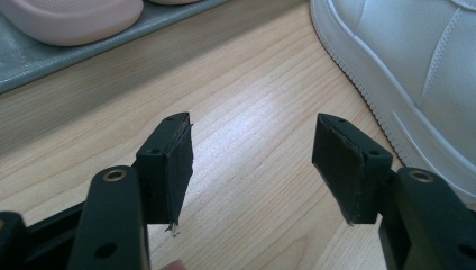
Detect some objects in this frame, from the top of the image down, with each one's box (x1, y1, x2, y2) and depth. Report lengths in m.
white leather shoe: [311, 0, 476, 204]; 0.175 m
gray tray: [0, 0, 230, 93]; 0.168 m
white leather shoe: [0, 0, 144, 46]; 0.158 m

